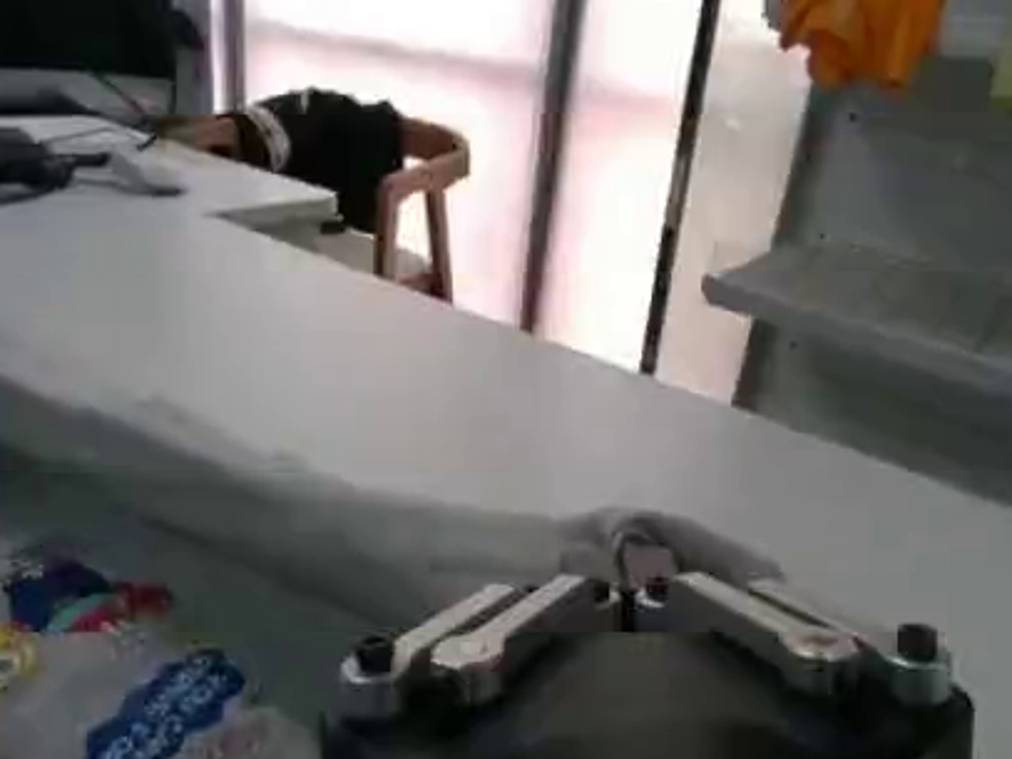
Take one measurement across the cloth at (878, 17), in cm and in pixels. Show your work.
Real span: about 18.0 cm
Opposite edges: (784, 17), (941, 17)
Span in pixels = 941 - 784 = 157 px
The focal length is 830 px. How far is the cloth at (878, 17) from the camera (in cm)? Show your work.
Distance = focal length * real span / span in pixels = 830 * 18.0 / 157 = 95.2 cm
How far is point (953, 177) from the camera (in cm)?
129.5
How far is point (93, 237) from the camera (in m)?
0.76
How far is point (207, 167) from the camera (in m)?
1.08
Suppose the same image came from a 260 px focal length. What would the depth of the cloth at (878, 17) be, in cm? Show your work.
Distance = focal length * real span / span in pixels = 260 * 18.0 / 157 = 29.8 cm
